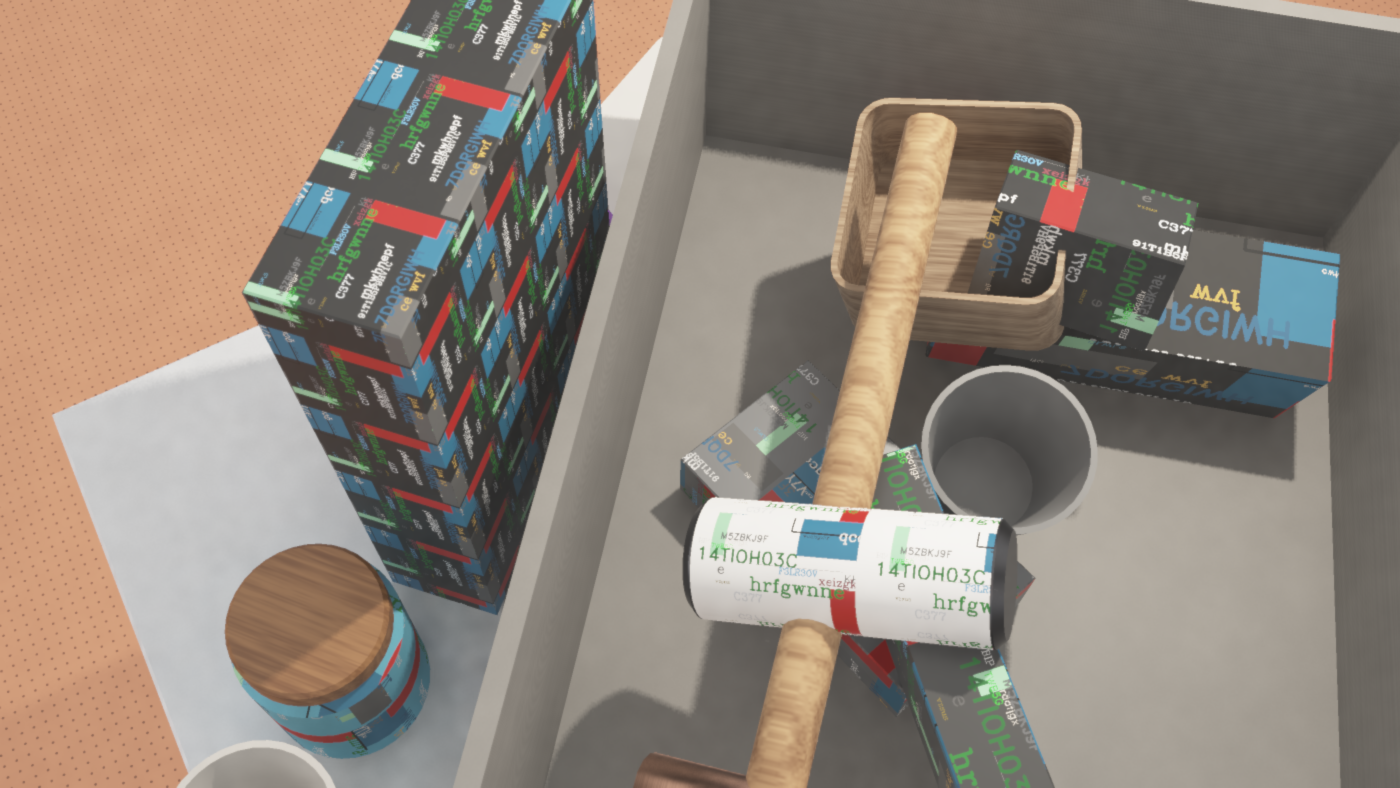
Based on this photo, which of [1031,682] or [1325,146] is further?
[1325,146]

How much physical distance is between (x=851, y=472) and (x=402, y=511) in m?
0.20

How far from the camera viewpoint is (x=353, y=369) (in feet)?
1.58

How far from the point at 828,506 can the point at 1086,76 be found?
318 millimetres

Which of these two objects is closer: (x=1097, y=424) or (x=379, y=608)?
(x=379, y=608)

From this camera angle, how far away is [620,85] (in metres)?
0.86

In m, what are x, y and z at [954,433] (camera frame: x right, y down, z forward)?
(0.127, 0.020, 0.669)

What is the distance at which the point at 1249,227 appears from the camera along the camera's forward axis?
81.4 centimetres

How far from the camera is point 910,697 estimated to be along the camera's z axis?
605 mm

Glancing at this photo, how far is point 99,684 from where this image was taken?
1.29 m

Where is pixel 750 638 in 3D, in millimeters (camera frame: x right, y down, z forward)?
(26, 125, 686)

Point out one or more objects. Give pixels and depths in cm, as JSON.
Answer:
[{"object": "box", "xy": [446, 280], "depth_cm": 47.4}, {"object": "can", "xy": [854, 570], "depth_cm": 53.9}]

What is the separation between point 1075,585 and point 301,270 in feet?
1.43

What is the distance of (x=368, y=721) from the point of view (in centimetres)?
61.3

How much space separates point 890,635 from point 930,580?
3.4cm

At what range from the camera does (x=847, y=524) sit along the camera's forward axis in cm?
55.0

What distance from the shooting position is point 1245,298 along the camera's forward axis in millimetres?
695

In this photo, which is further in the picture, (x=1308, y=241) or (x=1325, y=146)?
(x=1308, y=241)
